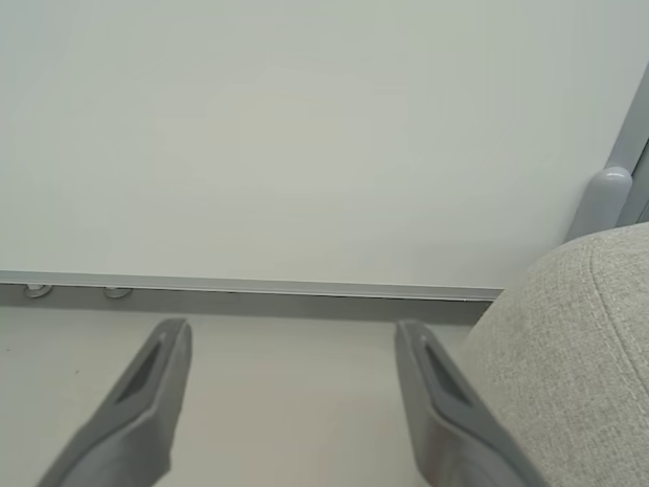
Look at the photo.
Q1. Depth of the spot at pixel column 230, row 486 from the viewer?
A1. 46.8 cm

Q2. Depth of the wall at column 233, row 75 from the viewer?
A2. 46.2 cm

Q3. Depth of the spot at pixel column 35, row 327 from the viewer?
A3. 62.1 cm

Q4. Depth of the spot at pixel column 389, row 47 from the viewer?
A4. 45.3 cm

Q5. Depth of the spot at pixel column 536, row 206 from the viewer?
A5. 54.4 cm

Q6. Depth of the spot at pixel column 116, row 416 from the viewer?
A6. 7.7 cm

